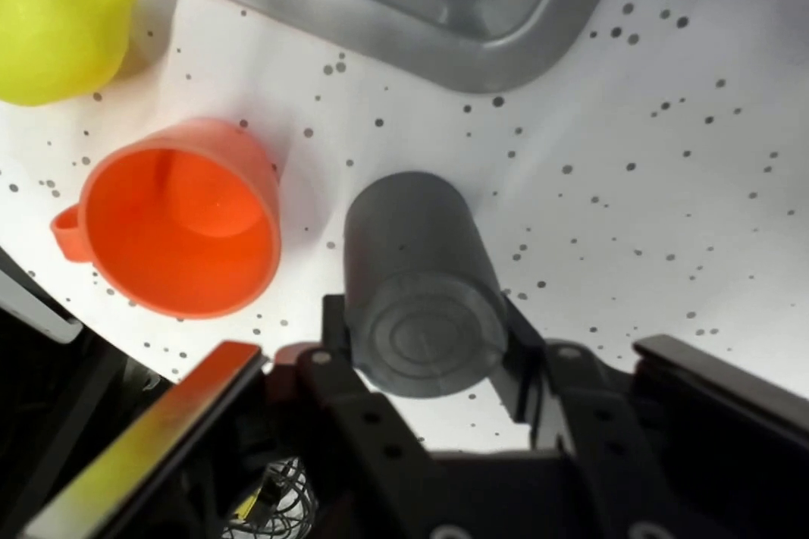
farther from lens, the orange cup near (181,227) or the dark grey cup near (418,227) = the orange cup
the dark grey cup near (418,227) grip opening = 3.9 cm
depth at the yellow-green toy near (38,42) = 13.9 cm
